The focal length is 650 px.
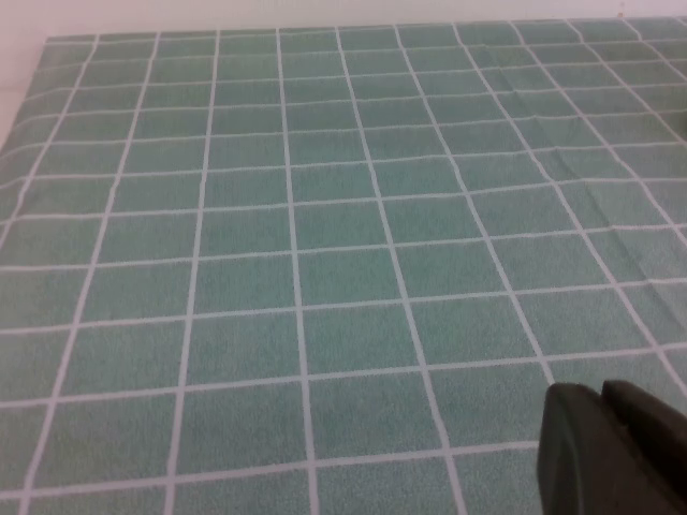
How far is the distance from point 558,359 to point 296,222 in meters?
0.150

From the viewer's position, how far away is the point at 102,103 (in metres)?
0.457

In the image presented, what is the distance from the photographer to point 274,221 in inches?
13.67

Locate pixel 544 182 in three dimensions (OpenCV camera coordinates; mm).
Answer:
(114, -47, 377)

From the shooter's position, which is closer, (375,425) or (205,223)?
(375,425)

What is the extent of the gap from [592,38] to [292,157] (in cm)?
31.2

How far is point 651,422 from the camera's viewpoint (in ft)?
0.319

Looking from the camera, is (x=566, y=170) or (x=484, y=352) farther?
(x=566, y=170)

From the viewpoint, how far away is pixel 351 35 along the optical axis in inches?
22.00

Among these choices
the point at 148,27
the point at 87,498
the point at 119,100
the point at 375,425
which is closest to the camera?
the point at 87,498

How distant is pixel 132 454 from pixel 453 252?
0.176 meters

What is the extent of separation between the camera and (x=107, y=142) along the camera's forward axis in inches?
16.31

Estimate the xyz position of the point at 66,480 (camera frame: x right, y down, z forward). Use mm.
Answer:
(-96, 74, 226)

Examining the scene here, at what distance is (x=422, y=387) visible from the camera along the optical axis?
258mm

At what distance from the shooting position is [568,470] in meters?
0.098

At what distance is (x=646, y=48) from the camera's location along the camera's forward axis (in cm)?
53.7

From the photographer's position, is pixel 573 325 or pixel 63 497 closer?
pixel 63 497

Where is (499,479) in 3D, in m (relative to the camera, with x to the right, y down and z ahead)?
(0.053, 0.074, 0.227)

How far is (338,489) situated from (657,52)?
47.3 centimetres

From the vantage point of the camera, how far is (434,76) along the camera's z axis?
1.623 ft

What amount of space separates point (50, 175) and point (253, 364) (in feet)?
0.650

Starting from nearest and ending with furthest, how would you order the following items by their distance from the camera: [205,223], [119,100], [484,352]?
1. [484,352]
2. [205,223]
3. [119,100]

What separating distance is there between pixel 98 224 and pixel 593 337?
24.9 cm
